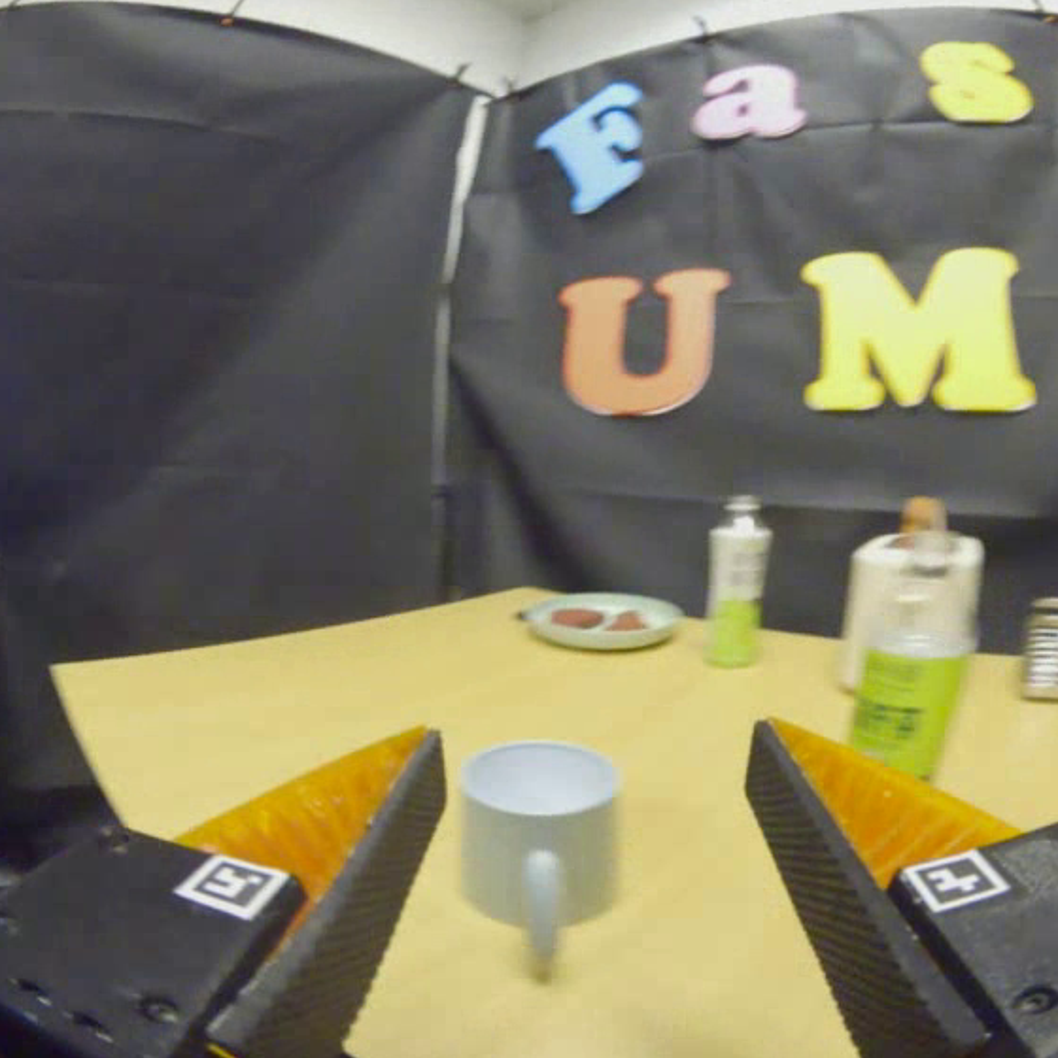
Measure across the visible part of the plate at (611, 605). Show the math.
True span ≈ 20.6 cm
Opposite edges: (524, 621), (679, 621)
Span in pixels = 679 - 524 = 155 px
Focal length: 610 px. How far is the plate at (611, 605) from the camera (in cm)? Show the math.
Distance = focal length × true span / span in pixels = 610 × 20.6 / 155 = 81.1 cm
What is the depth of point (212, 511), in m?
0.878
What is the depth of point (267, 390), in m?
0.945
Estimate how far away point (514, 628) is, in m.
0.783
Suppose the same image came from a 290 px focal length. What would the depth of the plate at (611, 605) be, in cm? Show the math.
Distance = focal length × true span / span in pixels = 290 × 20.6 / 155 = 38.5 cm
